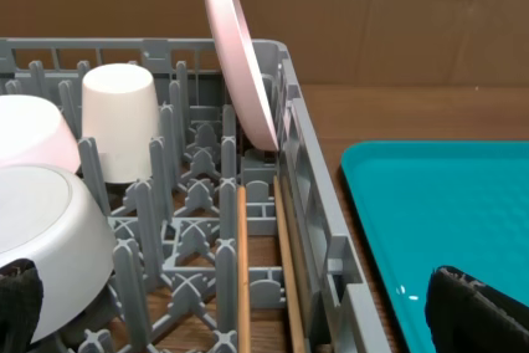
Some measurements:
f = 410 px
Please work out how wide the white cup at column 119, row 95 is. (Unit: meters) Leave out the unit.

0.062

Quick one: depth of the teal tray at column 509, row 210, in meters? Leave out the unit.

0.363

How long would the white cup at column 119, row 95 be if I held it up to a ruler, in meters? Leave out the unit.

0.100

How far into the scene is the white cup at column 119, row 95, counting from the camera, in meters? Leave out the unit.

0.312

